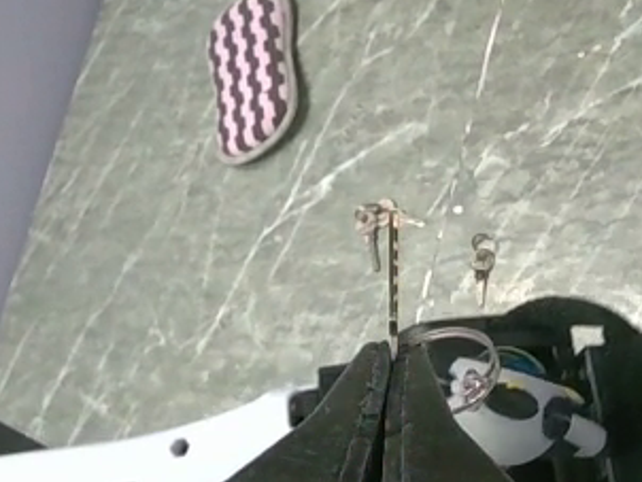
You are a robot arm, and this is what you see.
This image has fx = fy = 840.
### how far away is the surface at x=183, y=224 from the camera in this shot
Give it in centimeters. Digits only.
71.6

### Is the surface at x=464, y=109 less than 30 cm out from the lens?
No

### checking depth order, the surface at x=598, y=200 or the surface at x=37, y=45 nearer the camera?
surface at x=598, y=200

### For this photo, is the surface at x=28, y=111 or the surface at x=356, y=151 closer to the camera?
surface at x=356, y=151

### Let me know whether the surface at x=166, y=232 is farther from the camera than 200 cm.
No

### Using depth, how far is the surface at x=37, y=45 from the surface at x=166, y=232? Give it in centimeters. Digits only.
30.9

